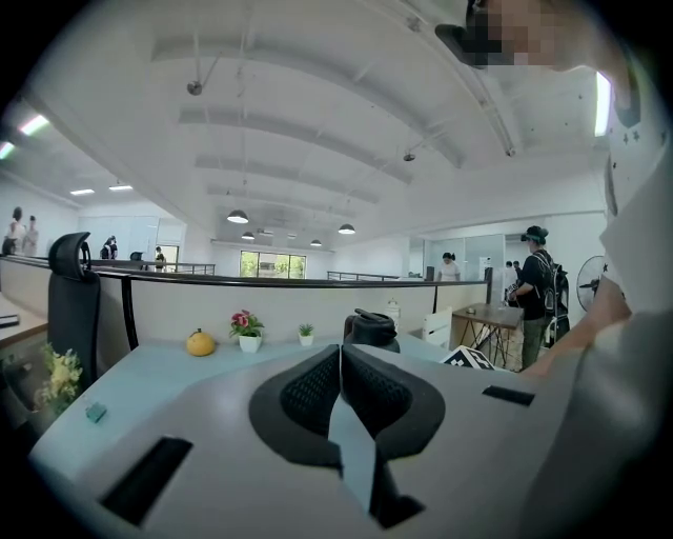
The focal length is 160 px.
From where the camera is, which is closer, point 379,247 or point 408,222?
point 408,222

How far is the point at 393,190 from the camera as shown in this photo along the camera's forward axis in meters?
4.395

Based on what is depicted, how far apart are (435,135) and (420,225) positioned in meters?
2.126

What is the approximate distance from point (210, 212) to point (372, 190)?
17.547 feet

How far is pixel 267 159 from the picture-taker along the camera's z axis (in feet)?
10.589

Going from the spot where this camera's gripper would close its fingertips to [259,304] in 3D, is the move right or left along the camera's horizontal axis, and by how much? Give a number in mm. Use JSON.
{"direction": "left", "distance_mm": 312}

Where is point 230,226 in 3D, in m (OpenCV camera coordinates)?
(-3.849, -1.430, 5.063)

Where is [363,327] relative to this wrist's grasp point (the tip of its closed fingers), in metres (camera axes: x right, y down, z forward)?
(0.049, 0.079, 0.215)

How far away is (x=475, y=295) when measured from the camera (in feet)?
5.442

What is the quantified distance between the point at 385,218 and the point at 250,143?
4.062 metres

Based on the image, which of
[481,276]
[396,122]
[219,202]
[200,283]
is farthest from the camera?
[219,202]

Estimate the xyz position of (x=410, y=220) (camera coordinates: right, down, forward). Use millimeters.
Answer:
(1964, -1220, 3931)

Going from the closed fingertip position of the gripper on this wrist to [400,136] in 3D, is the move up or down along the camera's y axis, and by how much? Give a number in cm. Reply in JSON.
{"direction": "up", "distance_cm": 253.7}

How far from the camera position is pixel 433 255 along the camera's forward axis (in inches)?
197.23

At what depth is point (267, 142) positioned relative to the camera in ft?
8.770

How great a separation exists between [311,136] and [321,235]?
12.225ft

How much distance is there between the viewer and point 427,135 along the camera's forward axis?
212.2 cm

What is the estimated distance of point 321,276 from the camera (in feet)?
18.710

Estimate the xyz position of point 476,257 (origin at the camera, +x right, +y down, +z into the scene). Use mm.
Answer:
(4161, -263, 3827)

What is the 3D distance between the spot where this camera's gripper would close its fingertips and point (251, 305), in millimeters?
573

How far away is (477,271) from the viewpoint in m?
3.764

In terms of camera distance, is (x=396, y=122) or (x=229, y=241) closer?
(x=396, y=122)

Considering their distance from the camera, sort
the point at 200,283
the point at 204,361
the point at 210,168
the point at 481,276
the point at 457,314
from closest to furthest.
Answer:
the point at 204,361, the point at 200,283, the point at 457,314, the point at 210,168, the point at 481,276

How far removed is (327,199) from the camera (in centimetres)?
486.2

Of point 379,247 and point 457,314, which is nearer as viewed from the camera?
point 457,314

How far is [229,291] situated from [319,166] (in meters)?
4.012

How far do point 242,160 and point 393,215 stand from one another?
14.042ft
